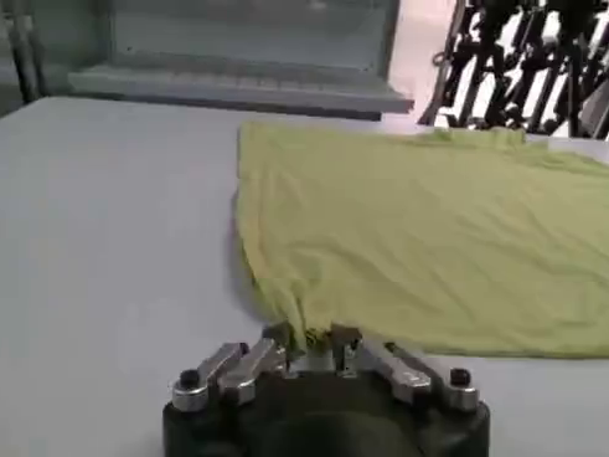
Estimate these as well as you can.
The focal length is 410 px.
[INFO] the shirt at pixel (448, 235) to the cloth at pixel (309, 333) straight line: 18 cm.
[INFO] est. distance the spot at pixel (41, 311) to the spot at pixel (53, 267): 4 cm.
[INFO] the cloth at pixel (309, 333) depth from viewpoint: 23 cm.
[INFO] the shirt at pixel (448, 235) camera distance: 36 cm.
